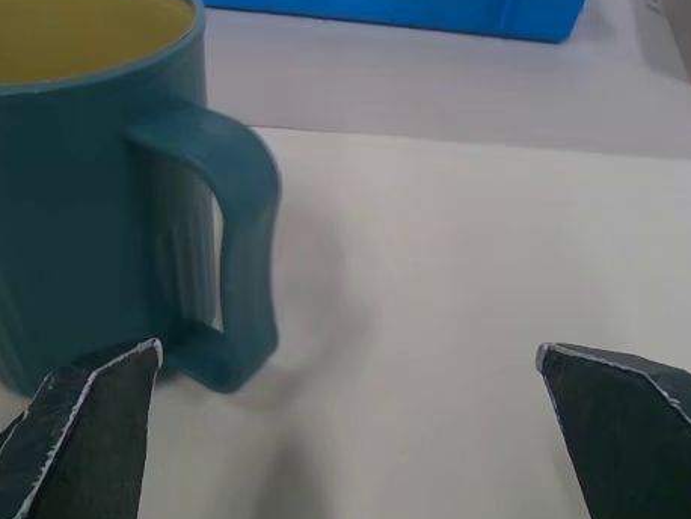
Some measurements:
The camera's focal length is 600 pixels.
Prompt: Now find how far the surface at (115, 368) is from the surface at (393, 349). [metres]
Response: 0.114 metres

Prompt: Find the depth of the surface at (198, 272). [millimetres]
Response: 145 millimetres

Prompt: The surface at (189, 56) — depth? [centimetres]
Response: 12.0 centimetres

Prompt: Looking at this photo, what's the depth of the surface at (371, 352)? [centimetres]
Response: 17.9 centimetres

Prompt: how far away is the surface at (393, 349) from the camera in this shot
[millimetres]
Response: 181 millimetres

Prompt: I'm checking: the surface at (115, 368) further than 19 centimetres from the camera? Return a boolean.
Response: false

